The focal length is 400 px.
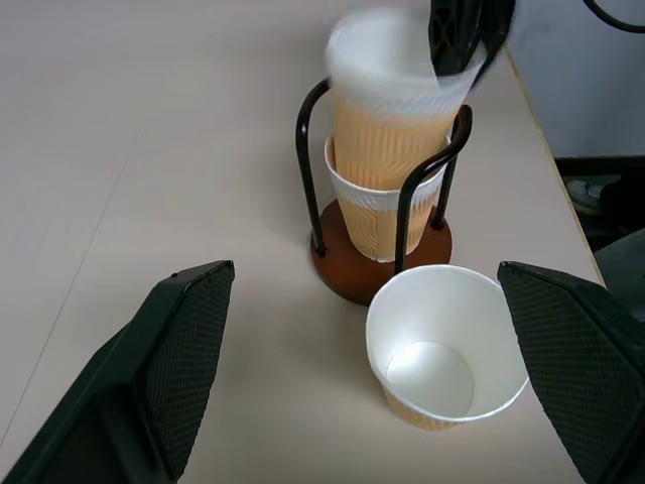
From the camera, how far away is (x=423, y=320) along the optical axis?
23.6 cm

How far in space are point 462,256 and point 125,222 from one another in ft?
0.905

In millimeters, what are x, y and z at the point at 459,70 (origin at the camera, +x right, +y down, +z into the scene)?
(60, -76, 174)

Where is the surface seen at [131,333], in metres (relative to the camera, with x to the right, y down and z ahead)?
(-0.032, 0.015, 0.067)

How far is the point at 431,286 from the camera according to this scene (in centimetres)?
21.3

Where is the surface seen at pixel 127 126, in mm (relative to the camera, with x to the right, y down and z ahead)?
(-200, -120, 405)

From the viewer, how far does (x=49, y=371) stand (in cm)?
27.0

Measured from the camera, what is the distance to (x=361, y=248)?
280 millimetres

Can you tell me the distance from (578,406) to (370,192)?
15.5cm

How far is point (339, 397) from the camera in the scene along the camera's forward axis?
0.246 metres

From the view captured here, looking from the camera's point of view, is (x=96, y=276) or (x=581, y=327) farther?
(x=96, y=276)

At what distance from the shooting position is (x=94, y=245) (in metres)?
0.326

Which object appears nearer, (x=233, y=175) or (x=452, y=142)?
(x=452, y=142)

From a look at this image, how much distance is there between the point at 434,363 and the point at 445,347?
0.042ft

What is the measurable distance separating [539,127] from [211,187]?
30.5 cm

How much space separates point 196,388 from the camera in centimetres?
7.9

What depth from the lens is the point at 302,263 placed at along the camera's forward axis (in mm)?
300

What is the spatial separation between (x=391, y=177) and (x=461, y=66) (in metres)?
0.063

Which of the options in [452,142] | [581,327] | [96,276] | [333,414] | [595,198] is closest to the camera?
[581,327]

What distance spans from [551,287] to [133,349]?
0.079 metres

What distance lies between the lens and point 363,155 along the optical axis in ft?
0.680

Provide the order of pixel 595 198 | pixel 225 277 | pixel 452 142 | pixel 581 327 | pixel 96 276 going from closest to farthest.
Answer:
pixel 581 327, pixel 225 277, pixel 452 142, pixel 96 276, pixel 595 198
